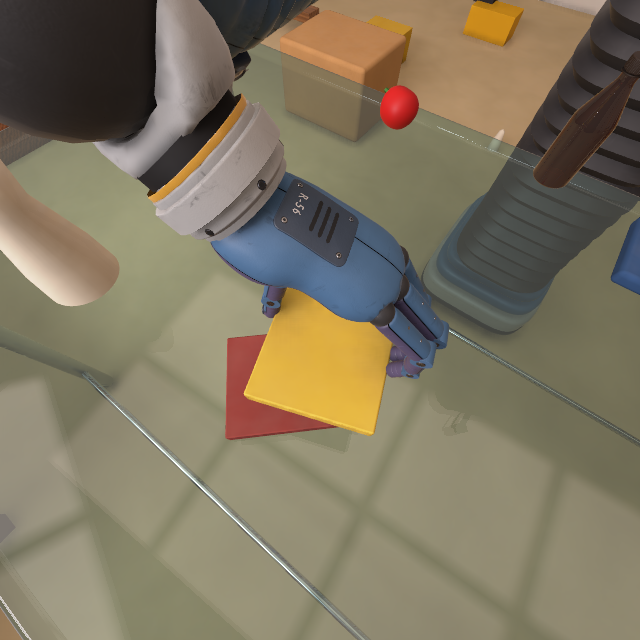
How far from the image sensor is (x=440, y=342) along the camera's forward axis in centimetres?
21.2

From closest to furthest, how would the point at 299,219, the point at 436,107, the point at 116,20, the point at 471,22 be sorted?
the point at 116,20 → the point at 299,219 → the point at 436,107 → the point at 471,22

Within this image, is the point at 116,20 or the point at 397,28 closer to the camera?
the point at 116,20

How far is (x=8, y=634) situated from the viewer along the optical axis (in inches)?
32.77

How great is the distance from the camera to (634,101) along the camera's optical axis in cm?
57.5

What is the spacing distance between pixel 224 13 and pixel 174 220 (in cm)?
9.1

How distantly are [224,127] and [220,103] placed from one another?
0.010 meters

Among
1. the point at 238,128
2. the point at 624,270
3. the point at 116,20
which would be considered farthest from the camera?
the point at 624,270

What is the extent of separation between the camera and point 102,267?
16.62 inches

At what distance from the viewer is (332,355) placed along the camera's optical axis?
266mm

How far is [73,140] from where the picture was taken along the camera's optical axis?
0.368ft

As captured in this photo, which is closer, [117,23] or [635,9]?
[117,23]

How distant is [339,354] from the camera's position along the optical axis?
0.873 feet

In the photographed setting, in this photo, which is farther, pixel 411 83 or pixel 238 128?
pixel 411 83

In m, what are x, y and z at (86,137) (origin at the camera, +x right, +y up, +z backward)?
(-0.080, 0.063, -0.106)

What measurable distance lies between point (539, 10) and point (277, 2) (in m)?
3.806

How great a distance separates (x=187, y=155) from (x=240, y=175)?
1.9 centimetres

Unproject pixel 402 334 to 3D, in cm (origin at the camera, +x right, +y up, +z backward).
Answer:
(4.8, -0.8, -17.9)

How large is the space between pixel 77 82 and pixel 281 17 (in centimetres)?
14.0

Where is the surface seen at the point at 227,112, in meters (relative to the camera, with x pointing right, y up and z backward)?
(-0.034, 0.077, -0.114)

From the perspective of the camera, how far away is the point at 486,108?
1912mm

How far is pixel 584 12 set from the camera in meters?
2.504

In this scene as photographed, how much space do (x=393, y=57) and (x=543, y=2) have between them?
223.6cm
